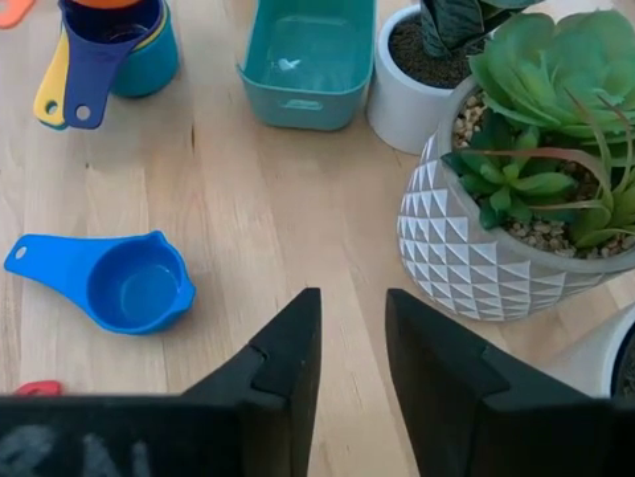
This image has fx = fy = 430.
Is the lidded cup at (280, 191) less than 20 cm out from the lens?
This photo doesn't show any lidded cup.

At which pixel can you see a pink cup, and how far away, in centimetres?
I can't answer that: there isn't a pink cup in the photo.

